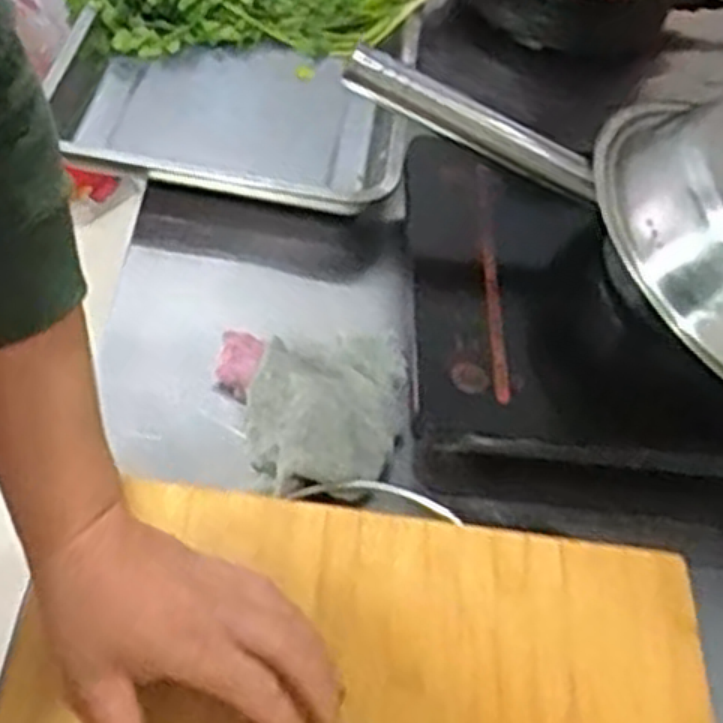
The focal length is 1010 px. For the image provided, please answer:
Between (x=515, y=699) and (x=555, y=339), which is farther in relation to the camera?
(x=555, y=339)

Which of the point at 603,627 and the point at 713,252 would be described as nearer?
the point at 603,627

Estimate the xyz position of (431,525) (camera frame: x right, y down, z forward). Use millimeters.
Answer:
(40, 96, 598)

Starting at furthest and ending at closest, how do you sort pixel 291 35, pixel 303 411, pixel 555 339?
pixel 291 35
pixel 555 339
pixel 303 411

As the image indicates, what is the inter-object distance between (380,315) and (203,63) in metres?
0.320

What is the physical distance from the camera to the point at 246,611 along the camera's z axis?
1.635 ft

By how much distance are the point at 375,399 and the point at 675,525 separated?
0.210m

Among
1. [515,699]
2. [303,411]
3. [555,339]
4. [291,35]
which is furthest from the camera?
[291,35]

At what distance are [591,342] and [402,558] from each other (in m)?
0.242

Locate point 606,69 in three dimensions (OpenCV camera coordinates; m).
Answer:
(0.222, -0.266, 0.926)

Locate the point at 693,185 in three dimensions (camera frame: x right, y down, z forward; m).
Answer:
(0.207, -0.111, 0.644)

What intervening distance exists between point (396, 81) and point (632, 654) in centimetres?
37.0

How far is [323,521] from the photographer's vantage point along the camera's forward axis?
59.1 centimetres

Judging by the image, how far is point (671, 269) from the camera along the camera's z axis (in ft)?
2.213

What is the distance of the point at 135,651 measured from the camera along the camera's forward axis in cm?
46.4

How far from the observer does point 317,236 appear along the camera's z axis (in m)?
0.794

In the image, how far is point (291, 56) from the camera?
90.8 cm

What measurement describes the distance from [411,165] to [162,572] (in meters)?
0.388

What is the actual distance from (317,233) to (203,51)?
24.8 cm

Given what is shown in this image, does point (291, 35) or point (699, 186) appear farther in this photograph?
point (291, 35)

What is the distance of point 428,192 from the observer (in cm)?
74.7

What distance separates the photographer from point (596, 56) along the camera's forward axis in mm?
930

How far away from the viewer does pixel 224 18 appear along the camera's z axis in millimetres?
891
